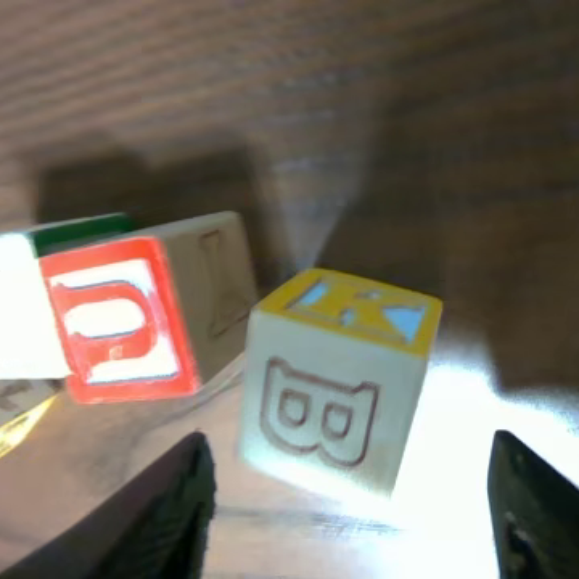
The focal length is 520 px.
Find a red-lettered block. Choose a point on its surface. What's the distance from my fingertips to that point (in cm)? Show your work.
Where the fingertips would meet: at (341, 478), depth ≈ 9.5 cm
Red-lettered block: at (151, 291), depth ≈ 9.1 cm
Forward = object depth - fingertip depth = 9.1 - 9.5 = -0.4 cm
Right of the fingertips ≈ -3.3 cm
Down from the fingertips ≈ -3.4 cm
Total distance = √(forward² + right² + down²) = √((-0.4)² + (-3.3)² + (-3.4)²) = 4.8 cm
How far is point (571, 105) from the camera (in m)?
0.091
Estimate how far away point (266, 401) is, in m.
0.089
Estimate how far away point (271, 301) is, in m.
0.091
